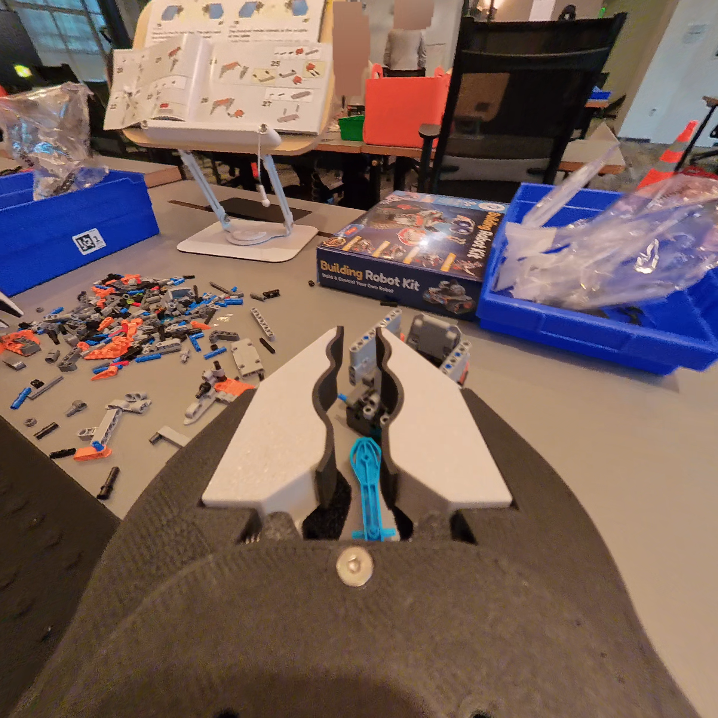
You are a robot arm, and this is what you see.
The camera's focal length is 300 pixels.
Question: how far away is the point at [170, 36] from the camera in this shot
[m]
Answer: Approx. 0.454m

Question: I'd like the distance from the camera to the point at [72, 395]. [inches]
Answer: Approx. 11.5in

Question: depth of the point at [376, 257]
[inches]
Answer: Approx. 15.1in

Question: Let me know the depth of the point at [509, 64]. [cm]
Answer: Approx. 90.3cm

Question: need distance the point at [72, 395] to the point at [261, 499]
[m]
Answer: Approx. 0.346m

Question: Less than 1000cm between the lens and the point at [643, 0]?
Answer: Yep

